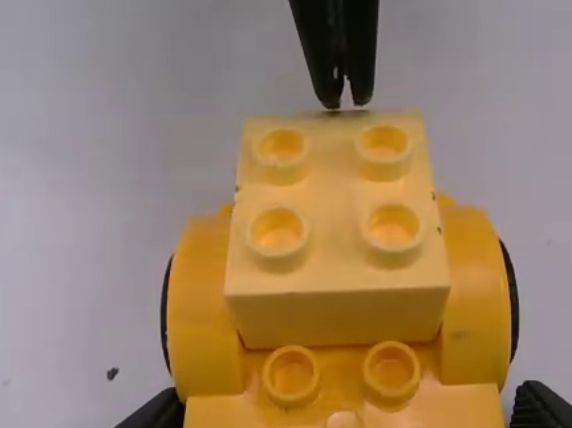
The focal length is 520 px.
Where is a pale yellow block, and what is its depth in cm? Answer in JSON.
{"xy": [337, 215], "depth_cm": 8.2}
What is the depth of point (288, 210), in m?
0.079
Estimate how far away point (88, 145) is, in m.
0.143
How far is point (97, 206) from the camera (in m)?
0.132
